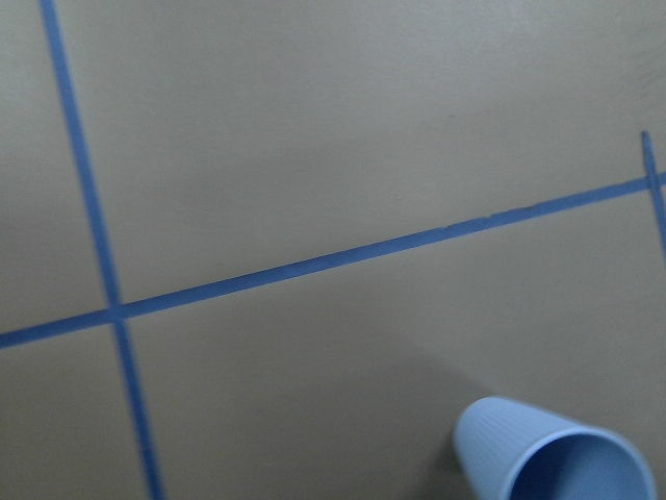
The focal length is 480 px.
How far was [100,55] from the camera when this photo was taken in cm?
33.5

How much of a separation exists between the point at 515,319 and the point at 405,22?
0.761 feet

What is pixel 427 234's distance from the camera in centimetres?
35.1

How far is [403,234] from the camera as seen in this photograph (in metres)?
0.350

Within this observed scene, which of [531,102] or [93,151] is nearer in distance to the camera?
[93,151]

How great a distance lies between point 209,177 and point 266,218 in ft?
0.161

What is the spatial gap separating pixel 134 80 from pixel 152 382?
0.688ft

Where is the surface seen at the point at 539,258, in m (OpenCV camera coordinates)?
(0.153, 0.005, 0.358)

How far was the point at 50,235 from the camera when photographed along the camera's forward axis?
0.329 m

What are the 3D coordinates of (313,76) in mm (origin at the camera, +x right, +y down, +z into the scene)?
(-14, -126, 347)

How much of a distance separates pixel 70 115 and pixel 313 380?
250mm

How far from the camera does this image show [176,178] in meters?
0.337

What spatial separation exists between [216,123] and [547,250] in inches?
10.15

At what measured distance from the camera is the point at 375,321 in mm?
346

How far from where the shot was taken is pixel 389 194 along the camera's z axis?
35.0 cm

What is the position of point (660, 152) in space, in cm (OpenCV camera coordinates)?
(25.0, -7.6, 36.8)

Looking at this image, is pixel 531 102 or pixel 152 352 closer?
pixel 152 352

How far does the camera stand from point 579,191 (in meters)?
0.361

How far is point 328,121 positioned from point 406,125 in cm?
5.7

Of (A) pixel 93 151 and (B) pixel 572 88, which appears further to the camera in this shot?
(B) pixel 572 88

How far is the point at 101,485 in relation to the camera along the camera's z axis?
32.7 cm
